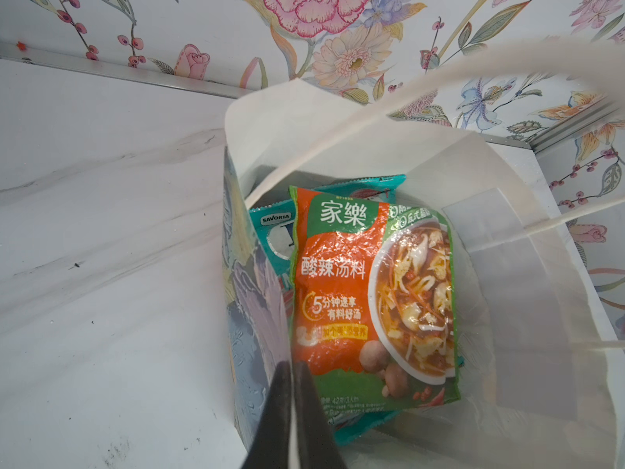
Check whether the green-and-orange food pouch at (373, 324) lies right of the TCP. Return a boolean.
true
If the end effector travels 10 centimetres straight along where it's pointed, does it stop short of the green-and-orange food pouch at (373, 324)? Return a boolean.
false
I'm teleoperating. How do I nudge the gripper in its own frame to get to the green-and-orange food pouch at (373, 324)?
right by 4.9 centimetres; down by 2.9 centimetres; forward by 5.3 centimetres
